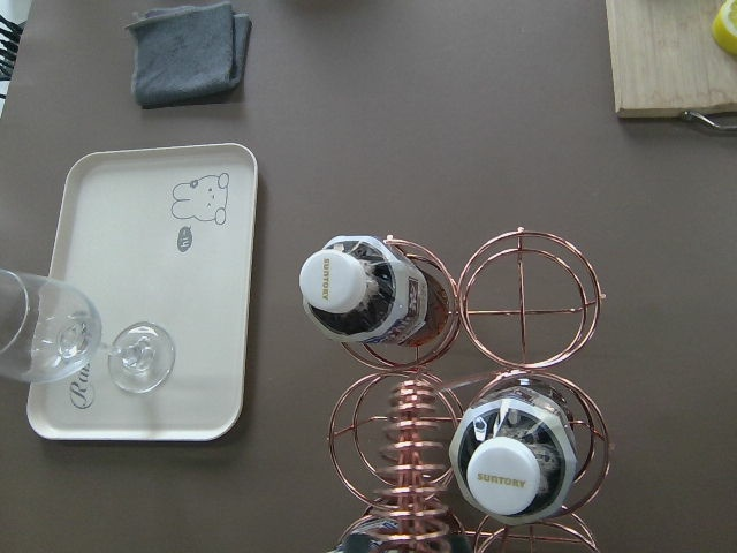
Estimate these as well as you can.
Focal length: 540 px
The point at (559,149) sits 21.4 inches from the camera.
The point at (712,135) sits 20.7 inches from the camera.
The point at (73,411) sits 21.0 inches from the camera.
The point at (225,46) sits 24.3 inches from the camera.
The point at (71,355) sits 15.9 inches from the camera.
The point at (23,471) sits 20.6 inches from the camera.
